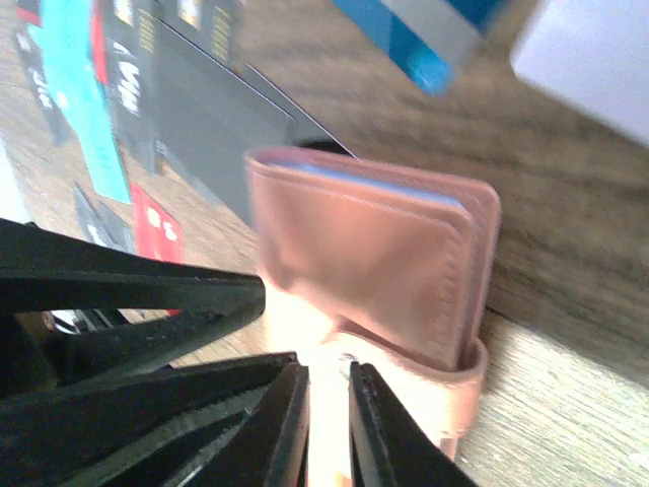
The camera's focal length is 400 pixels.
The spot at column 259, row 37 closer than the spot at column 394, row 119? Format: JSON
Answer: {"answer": false}
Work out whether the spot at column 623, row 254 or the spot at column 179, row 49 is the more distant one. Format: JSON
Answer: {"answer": "spot at column 179, row 49"}
